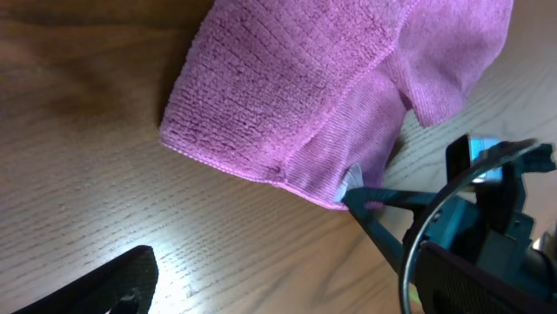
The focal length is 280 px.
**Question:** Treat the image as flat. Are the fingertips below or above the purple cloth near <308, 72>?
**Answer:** The fingertips appear below the purple cloth near <308, 72> in the image.

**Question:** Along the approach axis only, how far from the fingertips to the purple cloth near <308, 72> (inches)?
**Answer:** Roughly 3.9 inches ahead of the tips.

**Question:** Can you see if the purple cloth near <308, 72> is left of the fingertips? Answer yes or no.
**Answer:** No

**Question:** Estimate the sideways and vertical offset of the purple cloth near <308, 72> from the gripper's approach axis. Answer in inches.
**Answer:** Move 0.7 inches right and 1.7 inches up.

